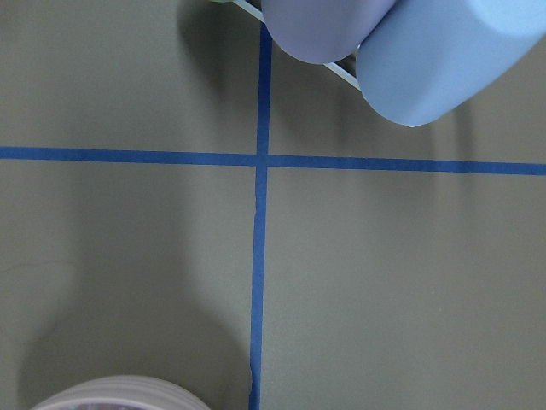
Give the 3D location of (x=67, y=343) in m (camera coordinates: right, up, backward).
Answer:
(-0.176, -0.120, -0.336)

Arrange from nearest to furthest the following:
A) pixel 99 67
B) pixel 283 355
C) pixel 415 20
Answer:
pixel 415 20, pixel 99 67, pixel 283 355

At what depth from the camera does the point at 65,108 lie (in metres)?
0.32

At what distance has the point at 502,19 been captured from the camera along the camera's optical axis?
17.8 centimetres

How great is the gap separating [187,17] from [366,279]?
0.27 m

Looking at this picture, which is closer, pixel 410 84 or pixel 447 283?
pixel 410 84

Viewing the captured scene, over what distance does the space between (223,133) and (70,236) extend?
0.15m

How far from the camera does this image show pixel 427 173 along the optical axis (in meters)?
0.34

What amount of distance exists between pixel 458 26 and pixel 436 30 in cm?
1.2

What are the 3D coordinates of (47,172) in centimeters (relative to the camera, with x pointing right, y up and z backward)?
(-18.7, 2.6, -32.5)

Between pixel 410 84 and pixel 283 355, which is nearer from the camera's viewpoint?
pixel 410 84

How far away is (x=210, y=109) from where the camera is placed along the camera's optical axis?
32.9cm

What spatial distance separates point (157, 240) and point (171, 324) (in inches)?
2.90

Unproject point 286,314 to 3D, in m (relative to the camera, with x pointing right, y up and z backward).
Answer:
(0.011, -0.097, -0.345)

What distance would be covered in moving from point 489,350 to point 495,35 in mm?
290

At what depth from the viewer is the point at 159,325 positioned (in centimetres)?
34.0

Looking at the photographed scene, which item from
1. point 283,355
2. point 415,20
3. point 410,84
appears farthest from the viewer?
point 283,355

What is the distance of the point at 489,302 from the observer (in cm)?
35.4

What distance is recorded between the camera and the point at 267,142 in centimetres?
33.3

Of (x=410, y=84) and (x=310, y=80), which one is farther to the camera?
(x=310, y=80)

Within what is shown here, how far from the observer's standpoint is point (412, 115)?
259mm

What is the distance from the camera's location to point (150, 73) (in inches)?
12.75

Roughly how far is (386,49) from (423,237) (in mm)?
177
